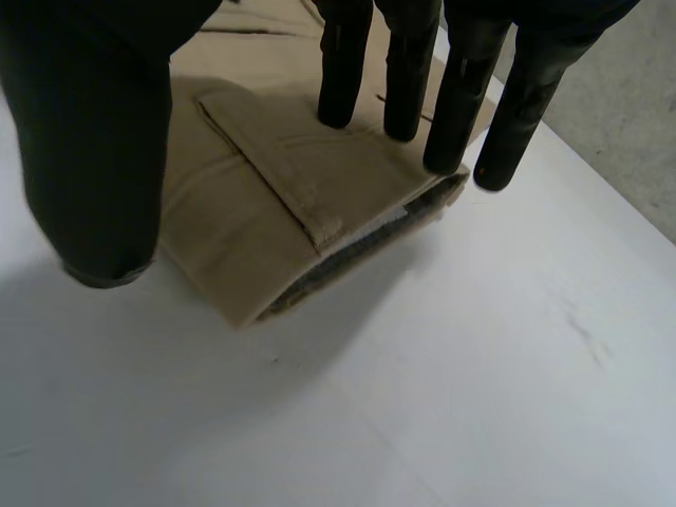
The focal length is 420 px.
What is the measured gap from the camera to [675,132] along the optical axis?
488mm

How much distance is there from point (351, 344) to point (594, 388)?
0.152m

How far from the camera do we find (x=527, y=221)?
0.300m

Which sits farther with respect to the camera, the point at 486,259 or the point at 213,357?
the point at 486,259

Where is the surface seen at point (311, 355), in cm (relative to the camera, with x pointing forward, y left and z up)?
(13.8, 0.8, -3.5)

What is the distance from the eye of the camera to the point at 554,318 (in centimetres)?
23.7

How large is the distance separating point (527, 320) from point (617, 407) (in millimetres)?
65

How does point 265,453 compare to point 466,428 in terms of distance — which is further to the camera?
point 466,428

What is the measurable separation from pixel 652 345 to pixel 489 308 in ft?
0.538

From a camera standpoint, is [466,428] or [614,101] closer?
[466,428]

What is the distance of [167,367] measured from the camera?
0.112 m

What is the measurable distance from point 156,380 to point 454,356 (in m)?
0.118

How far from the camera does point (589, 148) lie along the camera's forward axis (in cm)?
53.8

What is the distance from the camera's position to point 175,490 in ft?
0.317

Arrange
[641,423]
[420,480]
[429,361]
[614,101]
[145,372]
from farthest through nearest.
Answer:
[614,101], [641,423], [429,361], [420,480], [145,372]

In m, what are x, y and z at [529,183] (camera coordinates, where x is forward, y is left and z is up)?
(0.352, -0.166, 0.057)

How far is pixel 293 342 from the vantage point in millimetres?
137

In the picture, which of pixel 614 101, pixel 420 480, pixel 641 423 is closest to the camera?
pixel 420 480

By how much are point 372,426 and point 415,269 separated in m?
0.082

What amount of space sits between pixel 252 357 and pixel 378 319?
0.056m

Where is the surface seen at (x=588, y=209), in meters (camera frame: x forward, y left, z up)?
(0.405, -0.250, 0.040)

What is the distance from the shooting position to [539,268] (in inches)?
10.39

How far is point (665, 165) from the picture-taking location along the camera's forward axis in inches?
19.87
